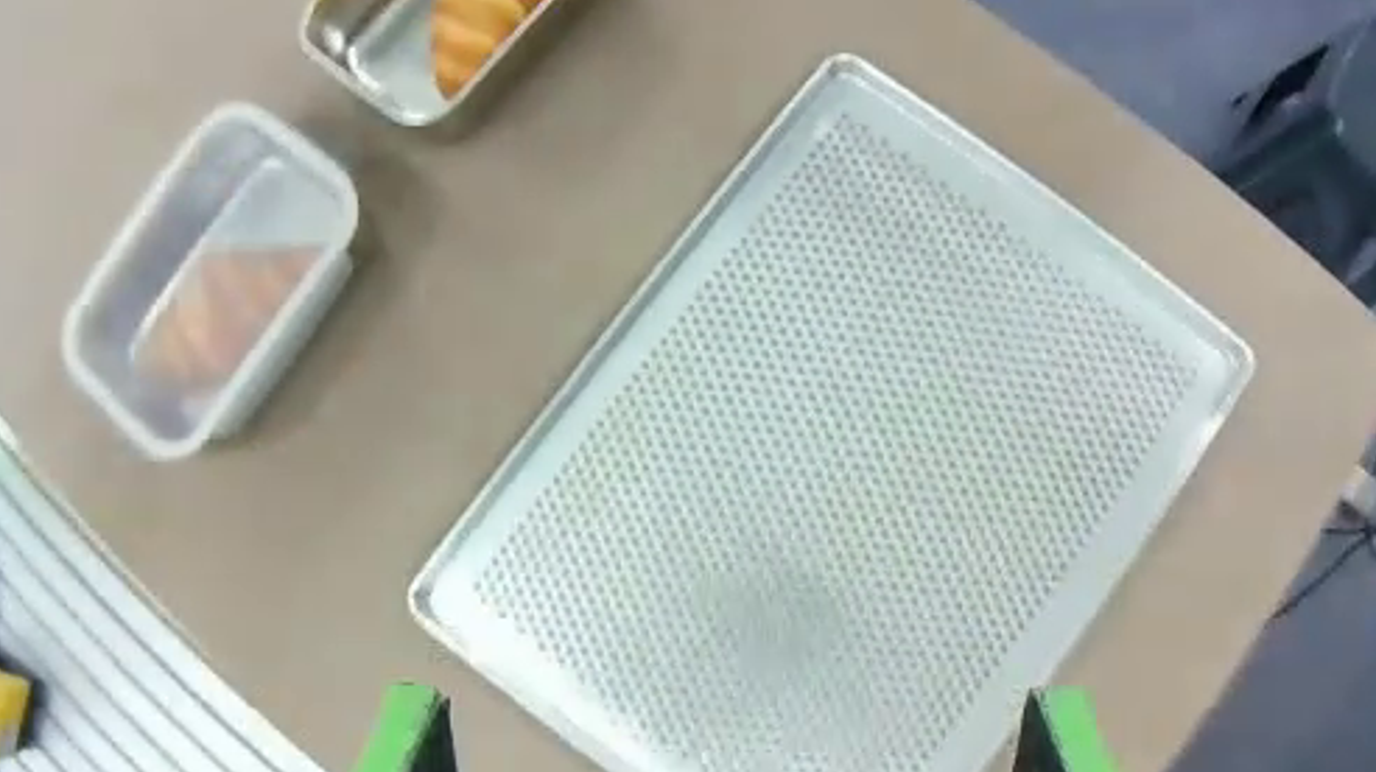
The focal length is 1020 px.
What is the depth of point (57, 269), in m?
0.577
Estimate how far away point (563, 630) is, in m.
0.542
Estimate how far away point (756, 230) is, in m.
0.566
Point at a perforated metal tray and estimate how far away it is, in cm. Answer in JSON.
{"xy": [834, 493], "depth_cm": 54.8}
